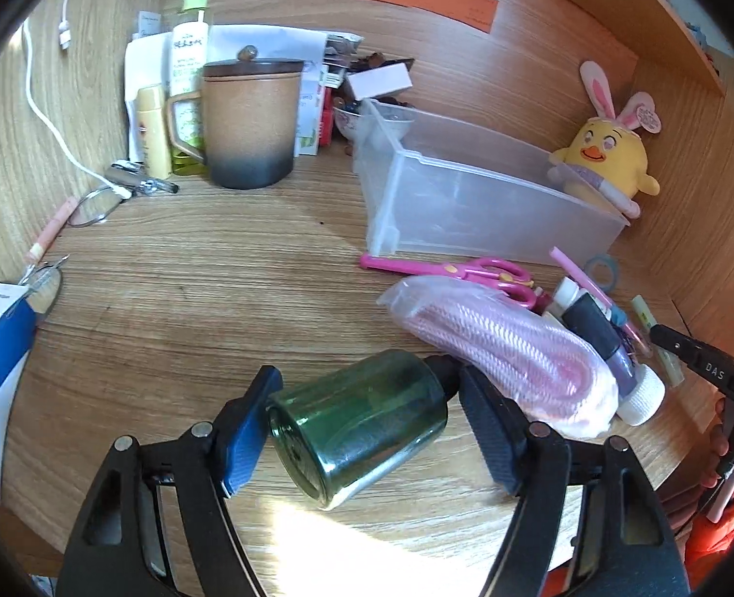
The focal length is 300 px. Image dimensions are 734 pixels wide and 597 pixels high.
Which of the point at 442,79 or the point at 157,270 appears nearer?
the point at 157,270

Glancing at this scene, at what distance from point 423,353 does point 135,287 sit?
0.18m

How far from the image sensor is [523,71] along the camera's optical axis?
0.32m

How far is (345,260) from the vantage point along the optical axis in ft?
0.65

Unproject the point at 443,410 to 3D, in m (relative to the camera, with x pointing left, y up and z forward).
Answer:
(-0.026, -0.039, 0.096)

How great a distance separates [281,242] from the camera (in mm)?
199

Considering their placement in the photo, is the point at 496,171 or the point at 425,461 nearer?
the point at 425,461

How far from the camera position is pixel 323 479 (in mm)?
70

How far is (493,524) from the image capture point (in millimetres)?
97

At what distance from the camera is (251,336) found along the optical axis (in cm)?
14.6

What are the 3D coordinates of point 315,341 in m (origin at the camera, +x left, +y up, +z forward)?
(0.027, -0.022, 0.152)

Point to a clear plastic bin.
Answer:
[474,203]

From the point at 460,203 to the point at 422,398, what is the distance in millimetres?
137

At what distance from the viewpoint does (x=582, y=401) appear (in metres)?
0.10

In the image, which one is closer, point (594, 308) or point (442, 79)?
point (594, 308)

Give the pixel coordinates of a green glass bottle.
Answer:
(360,419)

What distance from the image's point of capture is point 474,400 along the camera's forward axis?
0.303ft

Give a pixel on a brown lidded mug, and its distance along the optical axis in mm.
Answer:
(249, 126), 193 mm

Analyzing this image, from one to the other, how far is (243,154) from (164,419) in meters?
0.20

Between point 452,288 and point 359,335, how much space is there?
0.180 ft
